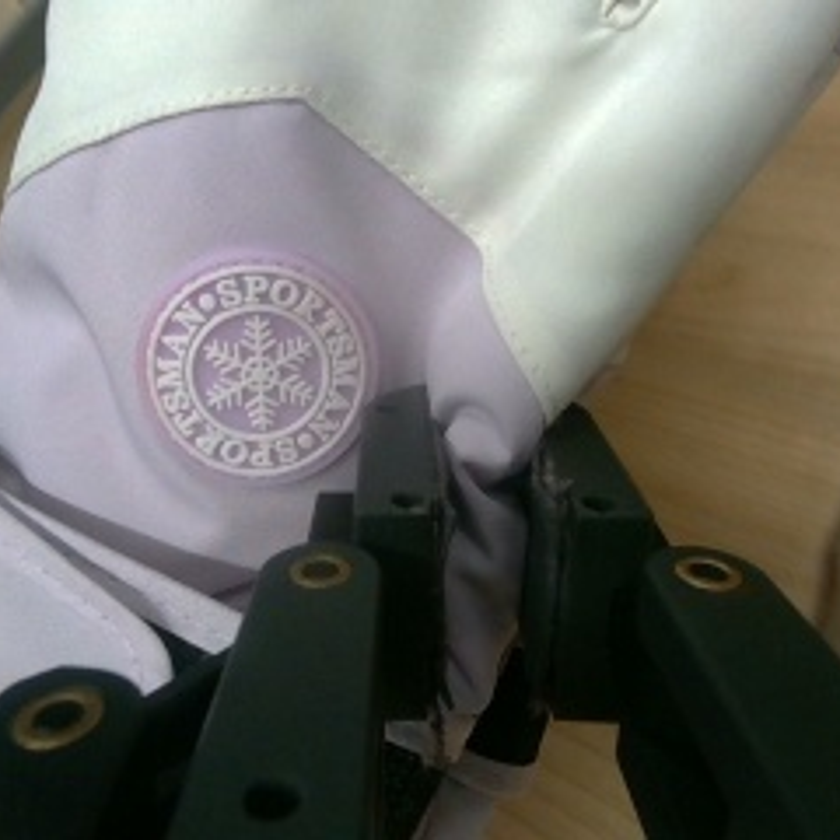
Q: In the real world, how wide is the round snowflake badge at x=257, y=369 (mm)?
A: 26 millimetres wide.
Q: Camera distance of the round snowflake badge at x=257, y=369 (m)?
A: Close to 0.087 metres.
